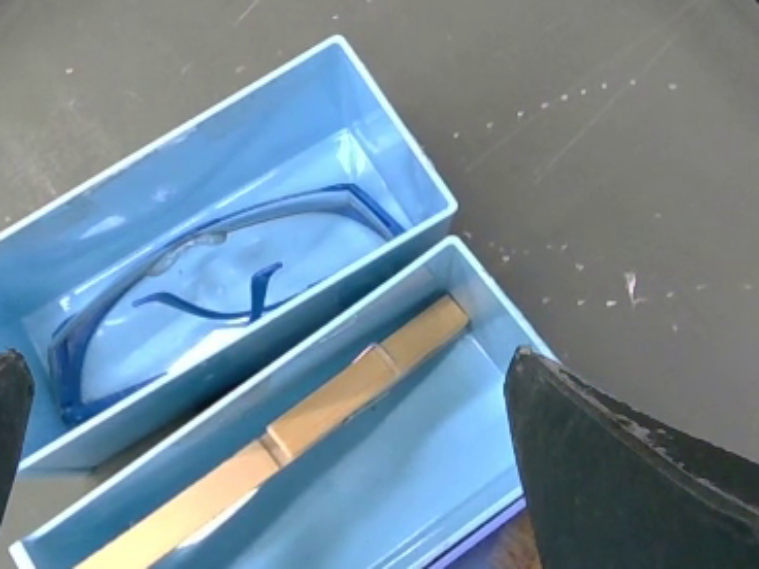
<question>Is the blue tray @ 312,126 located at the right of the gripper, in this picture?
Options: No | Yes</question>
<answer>Yes</answer>
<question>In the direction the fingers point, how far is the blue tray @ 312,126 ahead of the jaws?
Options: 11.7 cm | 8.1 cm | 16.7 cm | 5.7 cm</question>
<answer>16.7 cm</answer>
